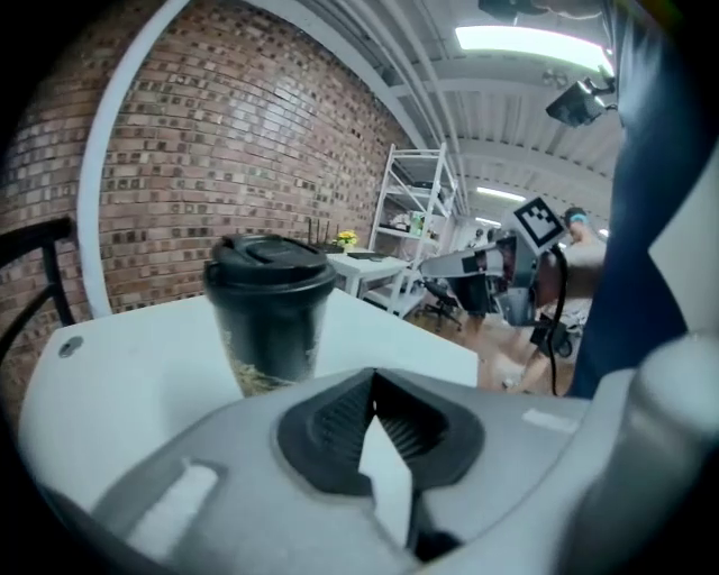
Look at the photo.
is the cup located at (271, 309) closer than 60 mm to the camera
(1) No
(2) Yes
1
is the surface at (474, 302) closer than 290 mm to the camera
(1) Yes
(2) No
1
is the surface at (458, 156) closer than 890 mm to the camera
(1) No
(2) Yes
1
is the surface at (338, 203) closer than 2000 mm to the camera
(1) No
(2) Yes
2
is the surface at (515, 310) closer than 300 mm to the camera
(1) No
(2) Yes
2
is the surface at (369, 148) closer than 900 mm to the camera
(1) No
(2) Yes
1
